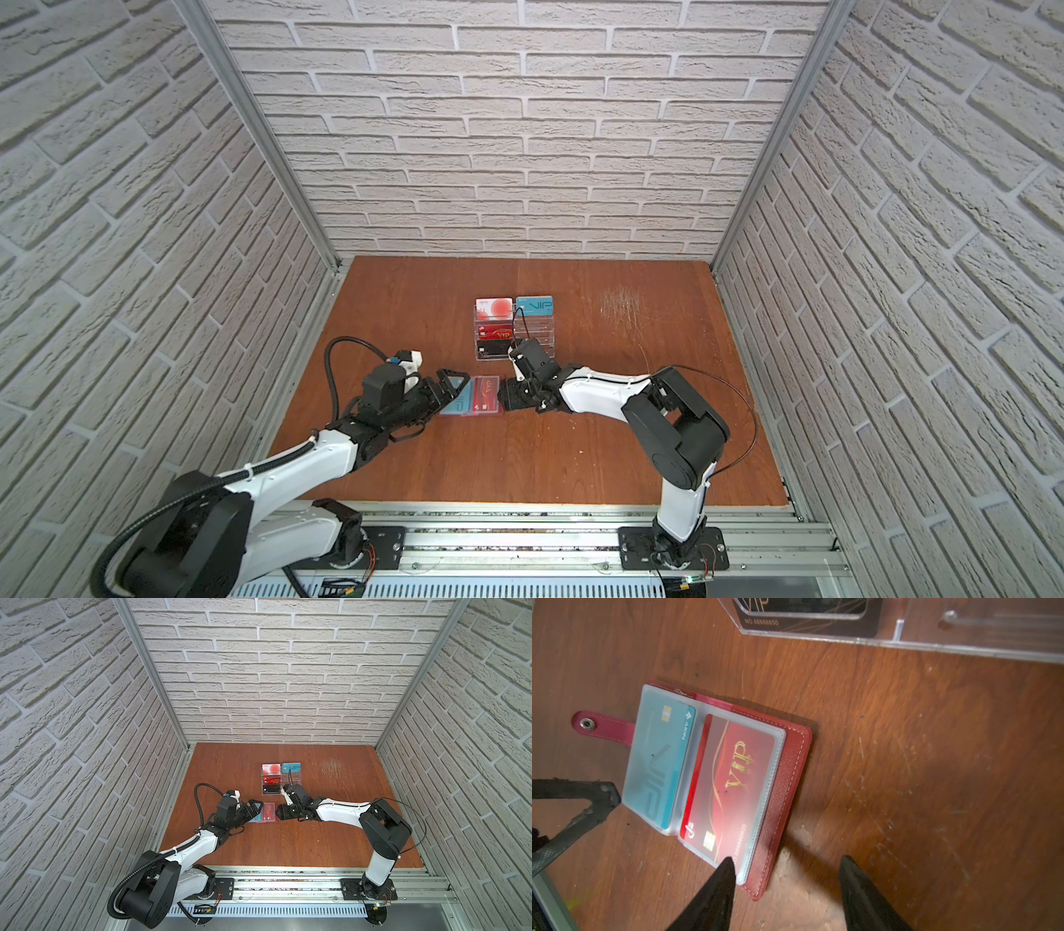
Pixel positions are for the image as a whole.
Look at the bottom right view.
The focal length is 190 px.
**whats the distance to the teal card seen at x=659, y=758 from the gripper fingers
I need it in m. Format: JSON**
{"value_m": 0.115}

**whats the distance to the red card seen at x=733, y=782 from the gripper fingers
I need it in m. Format: JSON**
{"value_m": 0.054}

